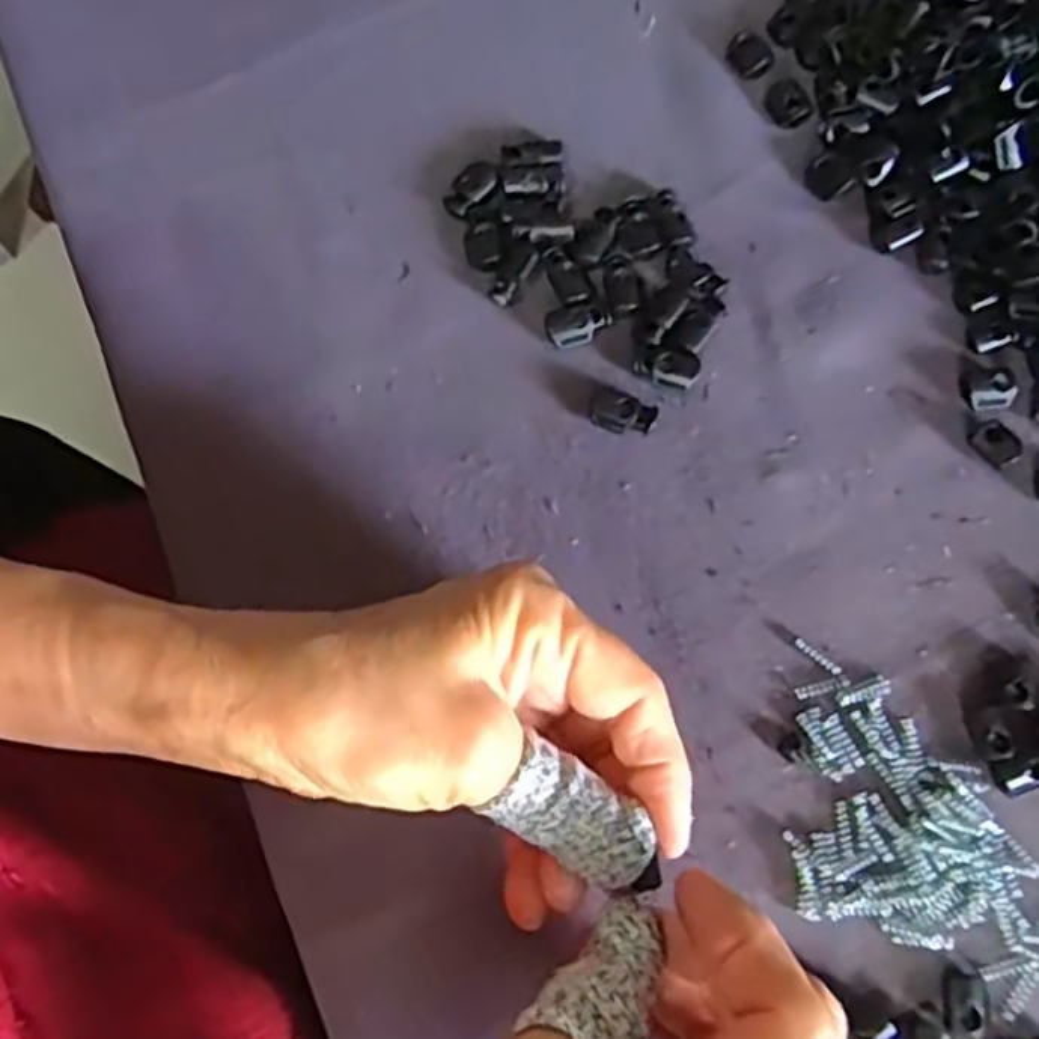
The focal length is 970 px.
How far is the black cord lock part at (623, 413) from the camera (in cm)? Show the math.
Edge pixels: (589, 398), (652, 426)
Actual size ≈ 2.2 cm
Apparent size = √((652 - 589)² + (426 - 398)²) = 69 px
Depth = focal length · actual size / apparent size = 970 · 2.2 / 69 = 30.9 cm
